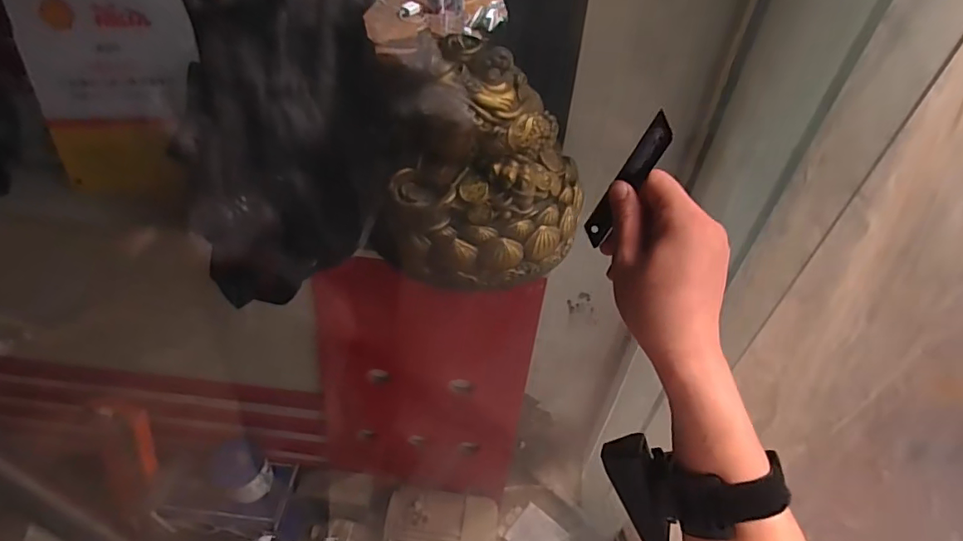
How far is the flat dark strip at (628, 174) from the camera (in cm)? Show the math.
Endpoints: (668, 122), (589, 240)
Physical size ≈ 9.7 cm
Size in pixels = √((668 − 589)² + (240 − 122)²) = 142 px
Focal length ≈ 520 px
Distance from the camera = focal length × physical size / size in pixels = 520 × 9.7 / 142 = 35.5 cm
